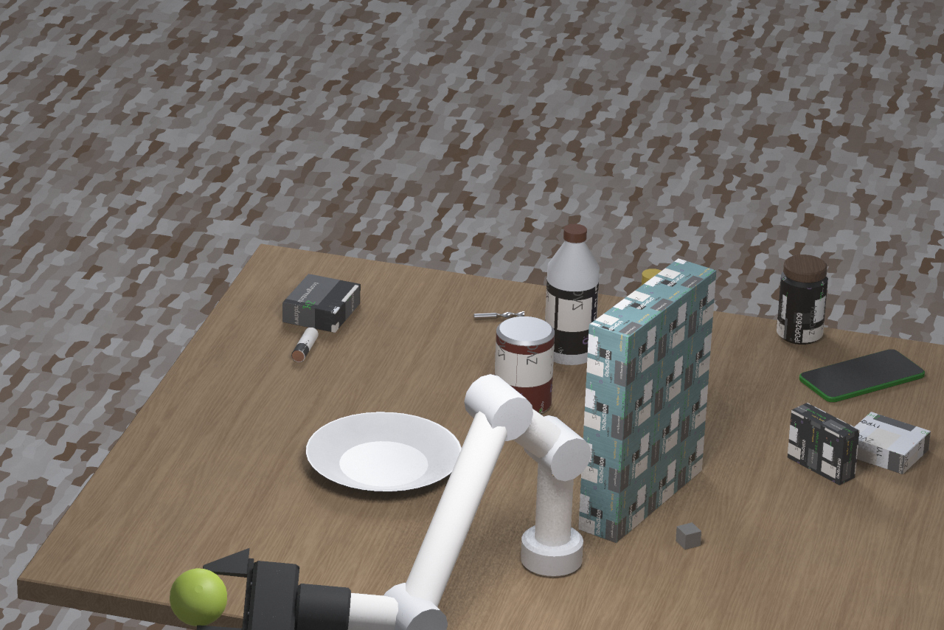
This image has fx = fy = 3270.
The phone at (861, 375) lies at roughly 4.3 m from the camera.
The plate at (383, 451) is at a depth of 4.1 m.
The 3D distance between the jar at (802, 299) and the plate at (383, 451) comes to 0.6 m.
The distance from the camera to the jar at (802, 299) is 4.3 m.
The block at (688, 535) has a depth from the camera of 3.9 m.
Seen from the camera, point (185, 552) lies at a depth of 3.8 m.
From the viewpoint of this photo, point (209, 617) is 3.6 m away.
